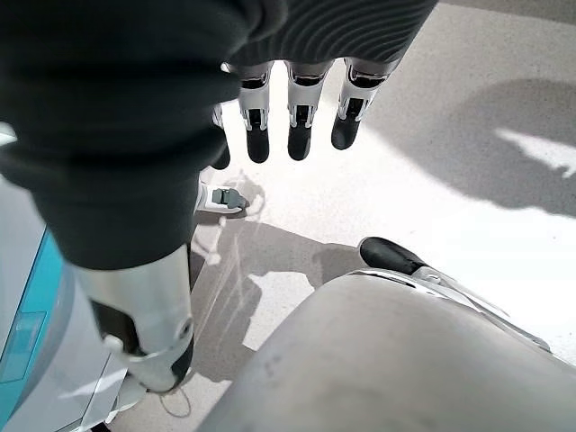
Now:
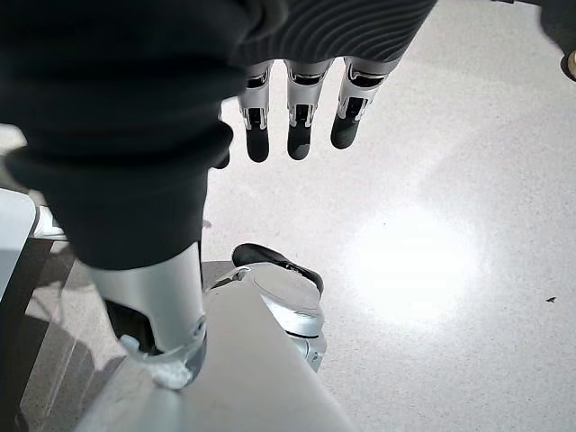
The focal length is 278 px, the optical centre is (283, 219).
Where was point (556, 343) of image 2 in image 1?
out of view
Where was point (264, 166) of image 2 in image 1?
[403, 156]
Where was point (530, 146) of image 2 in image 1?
out of view
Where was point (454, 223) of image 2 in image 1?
out of view
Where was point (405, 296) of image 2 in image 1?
[564, 326]
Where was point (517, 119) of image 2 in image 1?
out of view
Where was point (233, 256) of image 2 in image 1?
[359, 247]
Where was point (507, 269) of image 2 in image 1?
out of view
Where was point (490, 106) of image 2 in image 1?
out of view
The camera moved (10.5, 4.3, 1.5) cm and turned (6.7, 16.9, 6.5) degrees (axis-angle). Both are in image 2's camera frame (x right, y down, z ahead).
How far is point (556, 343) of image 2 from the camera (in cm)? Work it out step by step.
Match in image 1: out of view, so can't triangulate
Estimated depth ≈ 53.8 cm
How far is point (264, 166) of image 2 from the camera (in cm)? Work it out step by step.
Match in image 1: (403, 156)
Lens distortion: small
Without the rotation = (403, 156) rotated by (-6.7, -16.9, -6.5) degrees = (308, 185)
Parallax in x = 308 - 264 = 44 px
Pixels from centre = 308 - 283 = 25 px
Depth = (focal length · move right - pixels from centre · move ahead) / parallax = (278 · 10.5 - 25 · 1.5) / 44 = (2919 - 37.5) / 44 = 2881.5 / 44 = 65.5 cm
